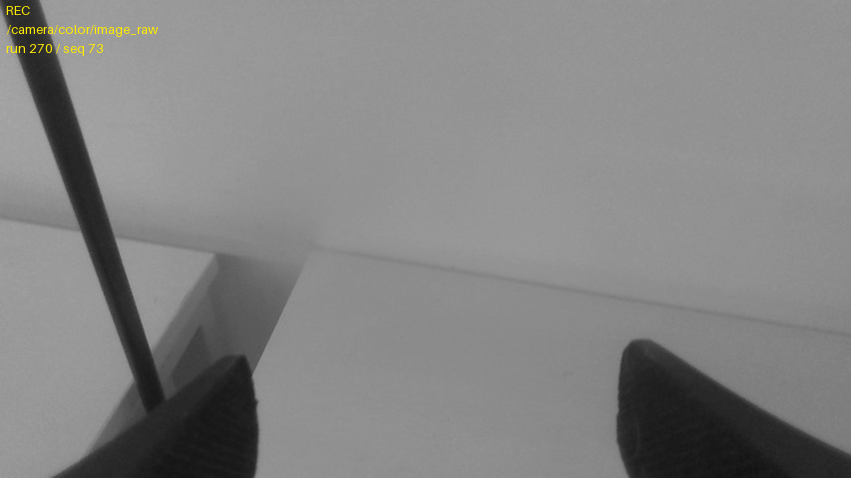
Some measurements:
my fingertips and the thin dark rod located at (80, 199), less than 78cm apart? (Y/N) Y.
